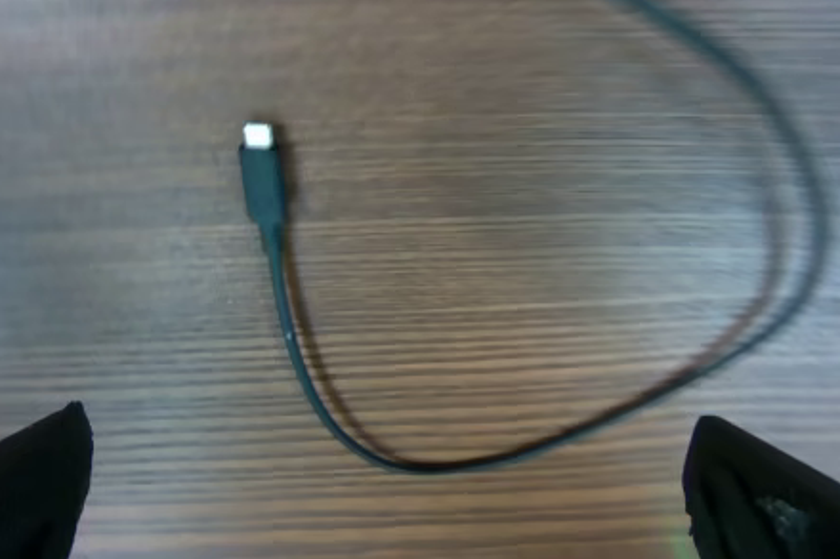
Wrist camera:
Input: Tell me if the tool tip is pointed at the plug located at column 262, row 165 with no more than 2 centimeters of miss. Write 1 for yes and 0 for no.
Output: 0
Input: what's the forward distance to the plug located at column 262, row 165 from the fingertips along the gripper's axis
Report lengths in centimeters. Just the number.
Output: 9.1
